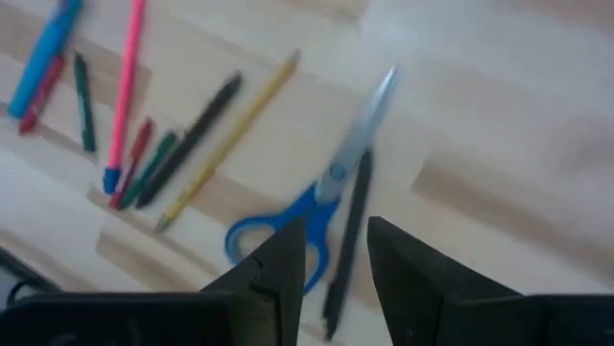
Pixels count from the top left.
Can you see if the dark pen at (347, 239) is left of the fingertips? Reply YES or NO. NO
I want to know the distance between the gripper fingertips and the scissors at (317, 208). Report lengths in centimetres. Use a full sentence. The Euclidean distance from the gripper fingertips to the scissors at (317, 208) is 11.5 cm.
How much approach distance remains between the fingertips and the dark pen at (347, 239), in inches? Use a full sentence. Moving straight along its axis, the tool tip reaches the level of the dark pen at (347, 239) after 3.9 in.
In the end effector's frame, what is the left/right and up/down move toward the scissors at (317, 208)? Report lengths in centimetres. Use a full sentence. Aligning the claw with the scissors at (317, 208) in the gripper's frame takes 0.4 cm left and 4.5 cm down.
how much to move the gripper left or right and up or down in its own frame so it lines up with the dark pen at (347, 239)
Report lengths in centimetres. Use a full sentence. The alignment correction needed for the dark pen at (347, 239) in gripper coordinates is 1.9 cm right and 6.7 cm down.
